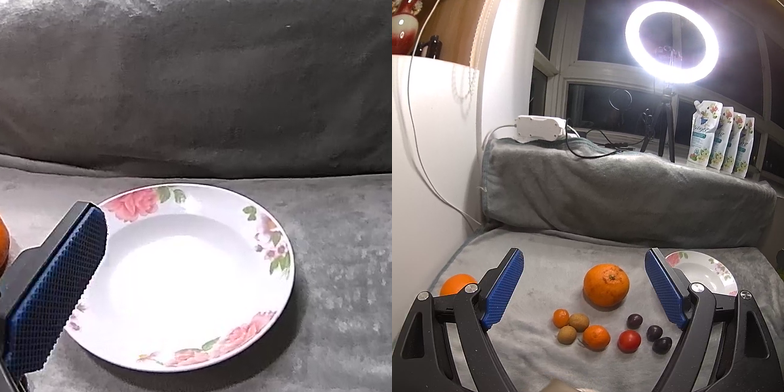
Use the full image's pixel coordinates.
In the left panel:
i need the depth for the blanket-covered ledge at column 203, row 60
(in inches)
13.4 inches.
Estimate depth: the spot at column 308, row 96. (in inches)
13.8 inches.
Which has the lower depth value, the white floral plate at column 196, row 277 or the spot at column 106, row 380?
The spot at column 106, row 380.
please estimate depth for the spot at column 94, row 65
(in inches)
13.9 inches.
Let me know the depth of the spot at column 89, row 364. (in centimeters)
26.0 centimeters.
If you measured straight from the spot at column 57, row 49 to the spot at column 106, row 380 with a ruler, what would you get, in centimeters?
28.4 centimeters.
